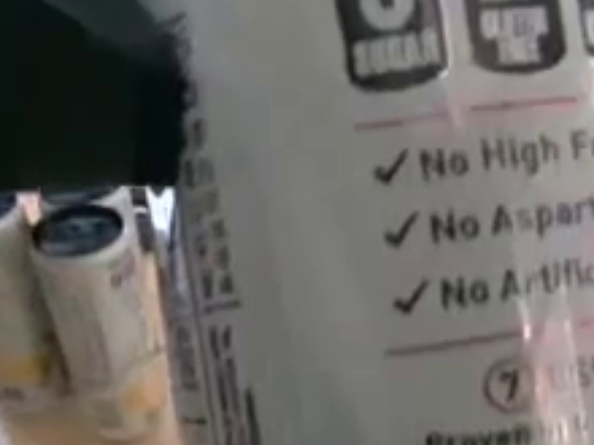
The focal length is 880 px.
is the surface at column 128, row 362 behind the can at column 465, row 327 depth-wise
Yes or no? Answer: yes
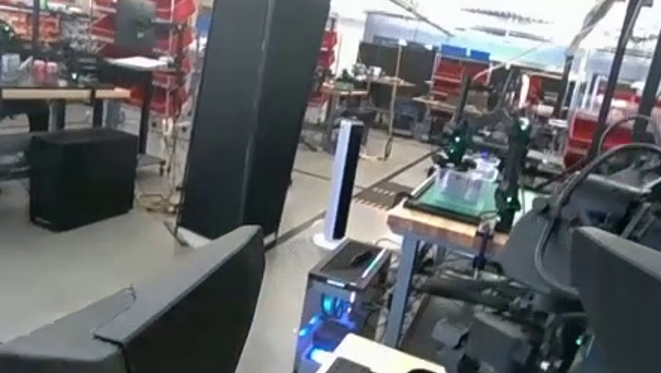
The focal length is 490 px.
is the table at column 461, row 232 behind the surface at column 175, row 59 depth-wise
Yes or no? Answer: no
